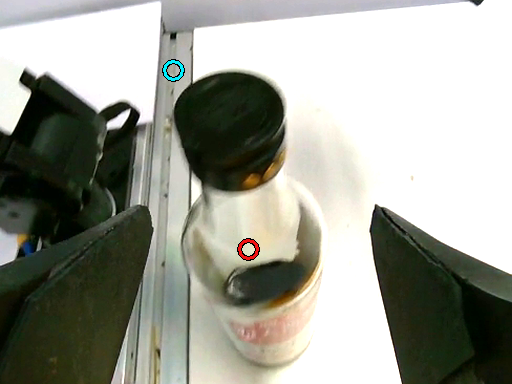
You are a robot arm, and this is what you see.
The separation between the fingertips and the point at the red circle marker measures 0.6 inches.
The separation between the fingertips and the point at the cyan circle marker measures 15.3 inches.
